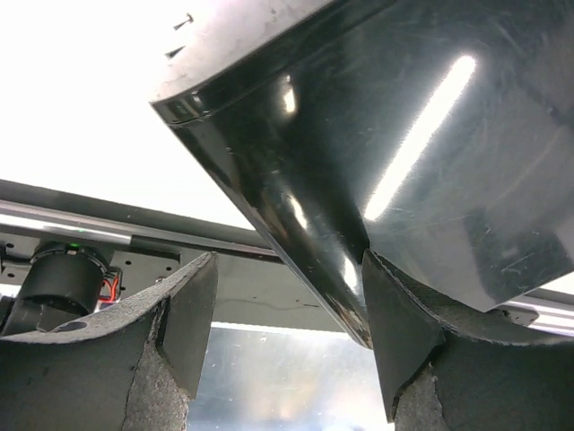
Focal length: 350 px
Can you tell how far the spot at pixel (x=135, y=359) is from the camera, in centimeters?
The depth is 7.3cm.
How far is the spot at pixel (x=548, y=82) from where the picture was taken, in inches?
Maybe 4.7in.
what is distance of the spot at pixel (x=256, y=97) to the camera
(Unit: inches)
4.0in from the camera.
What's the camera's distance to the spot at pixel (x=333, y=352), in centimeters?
Somewhere near 56.0cm.
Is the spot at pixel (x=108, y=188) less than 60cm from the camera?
Yep.
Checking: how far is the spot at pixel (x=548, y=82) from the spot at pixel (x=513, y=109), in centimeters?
I'd say 1.3cm.
